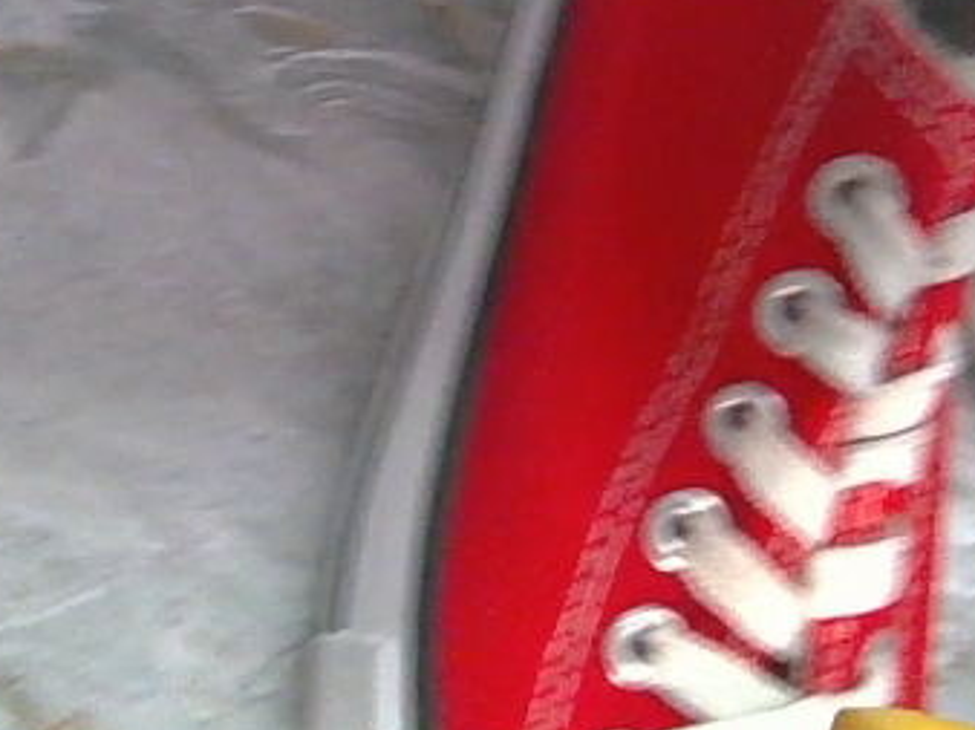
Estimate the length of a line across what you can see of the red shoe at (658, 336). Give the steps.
Real span ≈ 6.7 cm
Edge pixels: (432, 277), (948, 412)
Apparent span = √((948 − 432)² + (412 − 277)²) = 533 px
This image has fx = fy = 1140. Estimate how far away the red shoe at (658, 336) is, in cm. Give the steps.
Distance = focal length × real span ÷ apparent span = 1140 × 6.7 ÷ 533 = 14.3 cm
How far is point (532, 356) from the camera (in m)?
0.14
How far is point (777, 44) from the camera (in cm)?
12.9
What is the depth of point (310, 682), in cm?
16.3
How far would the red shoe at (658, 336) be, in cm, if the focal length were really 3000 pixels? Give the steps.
Distance = focal length × real span ÷ apparent span = 3000 × 6.7 ÷ 533 = 37.7 cm
